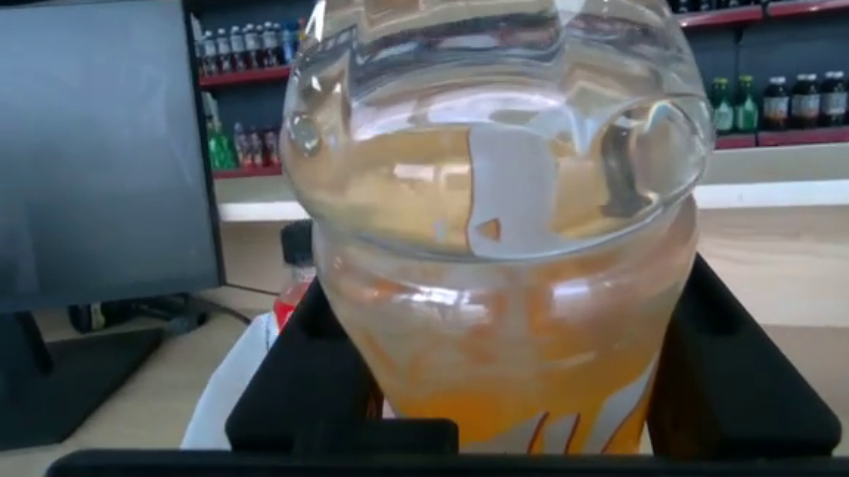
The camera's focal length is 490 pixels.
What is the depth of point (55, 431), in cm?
44.1
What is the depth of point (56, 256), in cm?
47.9
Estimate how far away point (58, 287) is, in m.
0.481
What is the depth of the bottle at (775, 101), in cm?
161.8
